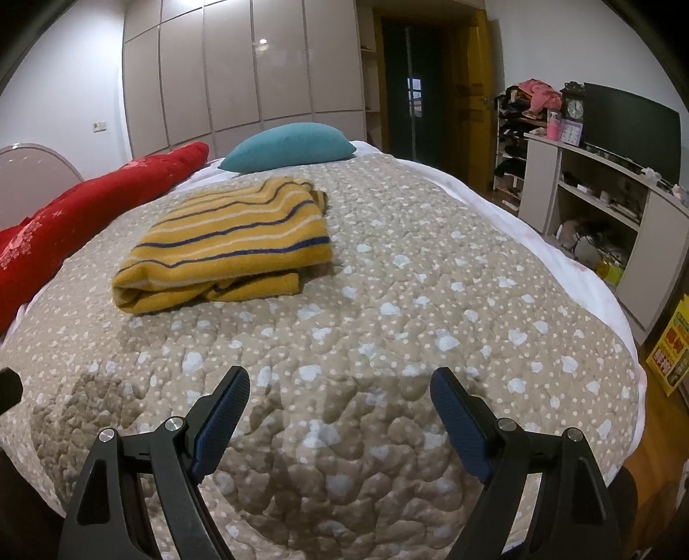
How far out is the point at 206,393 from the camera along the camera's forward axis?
0.13 metres

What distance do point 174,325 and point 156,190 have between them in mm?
862

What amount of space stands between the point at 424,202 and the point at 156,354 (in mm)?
365

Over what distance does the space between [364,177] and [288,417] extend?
0.49m

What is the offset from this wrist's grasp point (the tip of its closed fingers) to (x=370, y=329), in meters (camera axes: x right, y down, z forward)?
(0.017, -0.016, 0.036)

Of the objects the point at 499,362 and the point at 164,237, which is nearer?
the point at 499,362

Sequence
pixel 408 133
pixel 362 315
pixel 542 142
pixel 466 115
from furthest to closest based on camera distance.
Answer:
pixel 408 133, pixel 466 115, pixel 542 142, pixel 362 315

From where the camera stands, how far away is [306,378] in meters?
0.14

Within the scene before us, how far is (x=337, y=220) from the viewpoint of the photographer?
0.32 meters

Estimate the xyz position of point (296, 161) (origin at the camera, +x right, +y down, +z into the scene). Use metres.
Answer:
(-0.137, -0.411, 0.727)

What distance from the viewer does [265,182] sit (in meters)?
0.29

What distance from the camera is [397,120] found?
98.08 inches

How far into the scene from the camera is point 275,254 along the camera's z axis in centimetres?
19.3

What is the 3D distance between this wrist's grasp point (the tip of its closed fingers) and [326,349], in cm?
2.8

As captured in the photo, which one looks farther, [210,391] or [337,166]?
[337,166]

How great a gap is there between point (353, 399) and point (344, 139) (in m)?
0.83

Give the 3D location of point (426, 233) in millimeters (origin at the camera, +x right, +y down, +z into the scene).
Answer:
(92, -67, 269)

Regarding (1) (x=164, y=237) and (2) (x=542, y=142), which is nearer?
(1) (x=164, y=237)

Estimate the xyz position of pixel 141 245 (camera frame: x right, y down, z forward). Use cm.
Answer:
(-20.0, -5.1, 20.7)

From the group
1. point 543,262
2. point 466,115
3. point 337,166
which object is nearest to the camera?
point 543,262

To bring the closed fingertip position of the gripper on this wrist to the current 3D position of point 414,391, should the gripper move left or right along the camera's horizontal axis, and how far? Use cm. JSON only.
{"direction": "right", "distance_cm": 3.7}

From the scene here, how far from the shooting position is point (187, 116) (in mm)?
1545

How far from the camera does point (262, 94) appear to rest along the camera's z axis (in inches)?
62.61

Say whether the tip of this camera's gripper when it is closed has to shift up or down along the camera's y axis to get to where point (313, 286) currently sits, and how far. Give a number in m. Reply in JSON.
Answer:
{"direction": "up", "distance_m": 0.044}

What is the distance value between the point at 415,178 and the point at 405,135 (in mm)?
2770

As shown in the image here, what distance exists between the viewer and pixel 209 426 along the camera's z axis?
6.9 cm

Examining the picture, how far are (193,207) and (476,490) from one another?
351 mm
